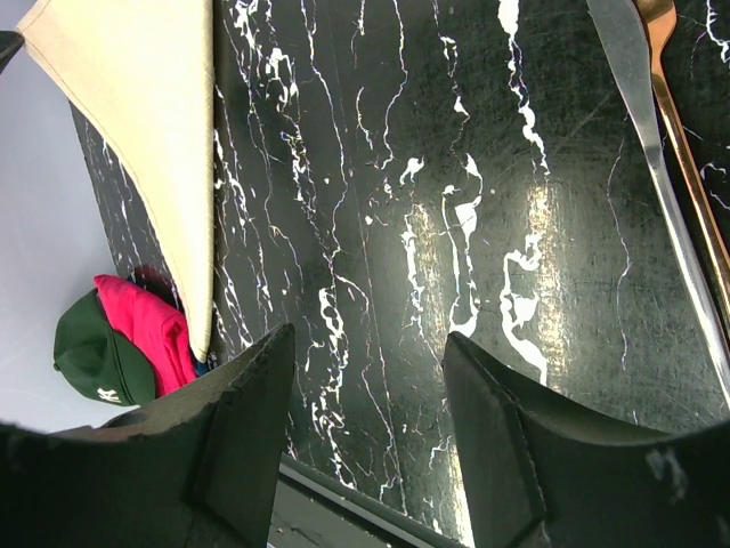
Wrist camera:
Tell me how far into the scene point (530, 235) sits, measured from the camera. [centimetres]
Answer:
24.1cm
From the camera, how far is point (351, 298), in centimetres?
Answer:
35.5cm
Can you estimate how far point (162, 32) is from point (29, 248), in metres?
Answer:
0.474m
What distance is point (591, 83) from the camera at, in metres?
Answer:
0.202m
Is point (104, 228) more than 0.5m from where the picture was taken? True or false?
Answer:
true
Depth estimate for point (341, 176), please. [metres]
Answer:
0.326m
